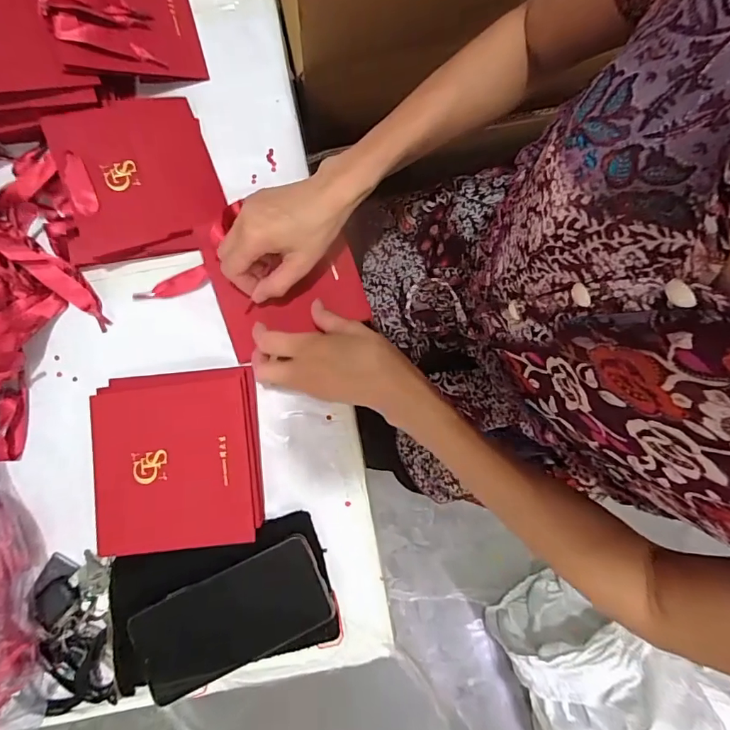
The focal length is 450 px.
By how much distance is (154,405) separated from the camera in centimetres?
39.2

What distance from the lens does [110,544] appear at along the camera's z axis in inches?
15.06

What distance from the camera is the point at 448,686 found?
129.4 centimetres

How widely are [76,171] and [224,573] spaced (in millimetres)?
390

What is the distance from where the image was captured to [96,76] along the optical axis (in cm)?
37.4

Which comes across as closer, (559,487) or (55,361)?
(559,487)

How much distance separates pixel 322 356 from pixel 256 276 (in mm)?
106

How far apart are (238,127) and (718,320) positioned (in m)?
0.437

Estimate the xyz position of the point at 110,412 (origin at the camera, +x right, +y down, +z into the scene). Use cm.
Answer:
(-23.2, 4.2, 38.9)

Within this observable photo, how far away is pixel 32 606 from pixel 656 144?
0.569m

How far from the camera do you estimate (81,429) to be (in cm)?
41.7

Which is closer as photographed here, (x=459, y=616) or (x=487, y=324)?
(x=487, y=324)

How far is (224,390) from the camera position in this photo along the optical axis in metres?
0.396

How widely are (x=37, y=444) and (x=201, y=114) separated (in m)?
0.372

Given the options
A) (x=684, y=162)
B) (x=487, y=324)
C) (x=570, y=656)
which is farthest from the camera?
(x=570, y=656)

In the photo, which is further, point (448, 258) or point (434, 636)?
point (434, 636)

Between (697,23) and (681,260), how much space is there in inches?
3.63

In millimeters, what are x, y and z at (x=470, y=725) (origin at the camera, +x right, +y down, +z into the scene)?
(251, 901, 1276)

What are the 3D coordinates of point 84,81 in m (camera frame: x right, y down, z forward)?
(-0.263, -0.267, 0.372)

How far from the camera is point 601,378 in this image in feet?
0.806

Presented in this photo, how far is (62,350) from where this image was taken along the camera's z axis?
1.359ft

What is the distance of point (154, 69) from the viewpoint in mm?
399

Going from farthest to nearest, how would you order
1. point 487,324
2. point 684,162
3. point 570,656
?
point 570,656
point 487,324
point 684,162
